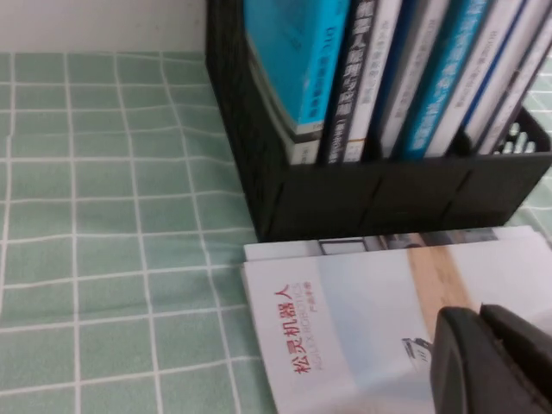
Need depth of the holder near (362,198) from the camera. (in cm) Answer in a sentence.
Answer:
Measured from the camera, the holder near (362,198) is 43.3 centimeters away.
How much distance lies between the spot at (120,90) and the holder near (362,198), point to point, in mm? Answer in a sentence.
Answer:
The segment joining the spot at (120,90) and the holder near (362,198) has a length of 295 millimeters.
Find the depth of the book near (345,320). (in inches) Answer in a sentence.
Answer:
From the viewpoint of this photo, the book near (345,320) is 16.2 inches away.
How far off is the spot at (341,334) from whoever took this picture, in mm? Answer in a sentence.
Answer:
Measured from the camera, the spot at (341,334) is 401 millimeters away.
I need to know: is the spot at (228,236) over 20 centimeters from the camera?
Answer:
yes
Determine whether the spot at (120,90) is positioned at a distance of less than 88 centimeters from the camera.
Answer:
yes
